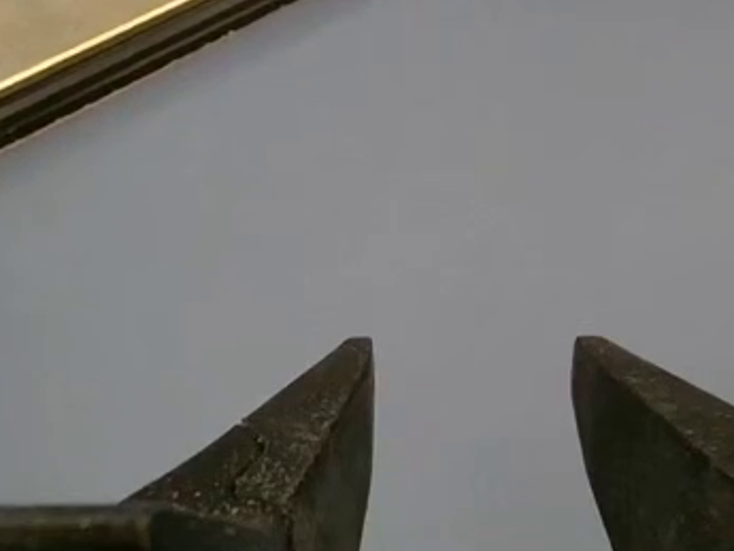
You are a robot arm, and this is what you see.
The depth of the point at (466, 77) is 41.4 cm.
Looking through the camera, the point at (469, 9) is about 44.3 cm away.
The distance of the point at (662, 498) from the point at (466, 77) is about 37.1 cm.
